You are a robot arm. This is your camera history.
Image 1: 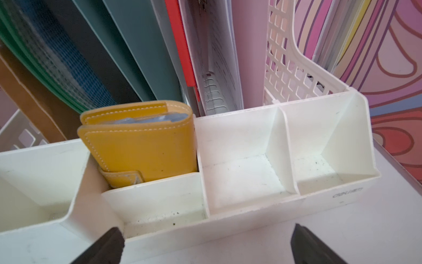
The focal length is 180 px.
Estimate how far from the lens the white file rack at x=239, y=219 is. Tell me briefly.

160 mm, roughly.

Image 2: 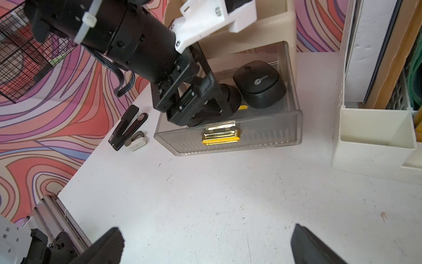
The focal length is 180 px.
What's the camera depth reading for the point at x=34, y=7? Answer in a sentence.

I'd estimate 135 mm.

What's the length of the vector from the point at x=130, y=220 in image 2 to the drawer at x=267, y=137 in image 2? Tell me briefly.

Close to 398 mm.

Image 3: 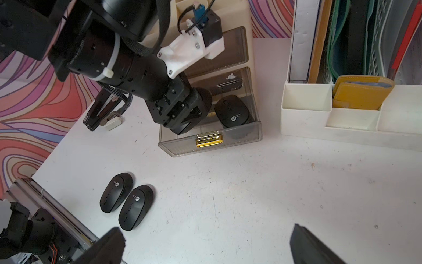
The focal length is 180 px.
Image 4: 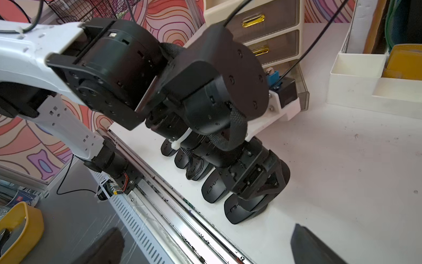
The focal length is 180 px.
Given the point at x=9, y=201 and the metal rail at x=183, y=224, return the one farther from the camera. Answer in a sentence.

The point at x=9, y=201 is the more distant one.

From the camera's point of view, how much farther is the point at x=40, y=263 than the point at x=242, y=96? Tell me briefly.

by 377 mm

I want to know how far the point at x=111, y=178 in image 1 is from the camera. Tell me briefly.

146 mm from the camera.

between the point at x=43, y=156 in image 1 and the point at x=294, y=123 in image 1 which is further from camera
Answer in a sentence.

The more distant is the point at x=294, y=123 in image 1.

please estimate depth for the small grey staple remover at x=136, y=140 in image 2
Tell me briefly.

Somewhere near 582 mm.

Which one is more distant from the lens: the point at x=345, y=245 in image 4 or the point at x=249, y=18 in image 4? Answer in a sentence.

It would be the point at x=249, y=18 in image 4.

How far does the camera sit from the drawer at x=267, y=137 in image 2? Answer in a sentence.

The depth is 237 mm.

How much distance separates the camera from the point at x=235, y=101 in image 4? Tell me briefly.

About 130 mm.

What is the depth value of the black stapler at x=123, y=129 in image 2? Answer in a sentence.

I'd say 628 mm.

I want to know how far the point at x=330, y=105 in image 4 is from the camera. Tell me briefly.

459 mm, roughly.

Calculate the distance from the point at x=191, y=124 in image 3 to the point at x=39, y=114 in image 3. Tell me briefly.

Looks like 650 mm.

